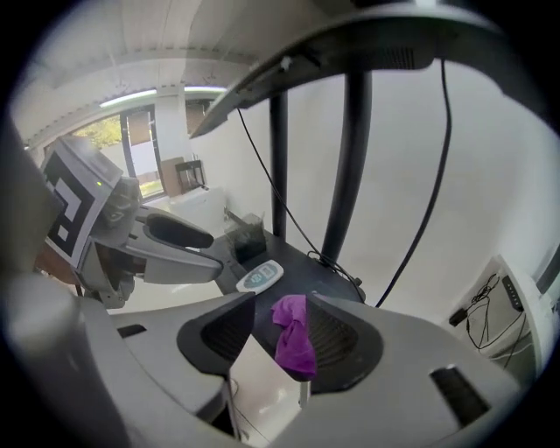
Find the depth of the spot at pixel column 232, row 313.
(A) 10.3 in
(B) 5.5 in
(C) 19.4 in
(D) 3.0 in
-> D
Given 5.2 in, is the spot at pixel column 327, row 237 nearer the camera than that?
(A) No
(B) Yes
-> A
Judging by depth only, is the spot at pixel column 350, row 148 nearer to the viewer than the spot at pixel column 231, row 208?
(A) No
(B) Yes
-> B
So how far is the spot at pixel column 232, row 313 from the spot at pixel column 330, row 262?
(A) 11.3 in
(B) 2.5 in
(C) 5.3 in
-> A
Which of these two is further from the camera: the spot at pixel column 160, row 191, the spot at pixel column 235, row 264?
(A) the spot at pixel column 160, row 191
(B) the spot at pixel column 235, row 264
-> A
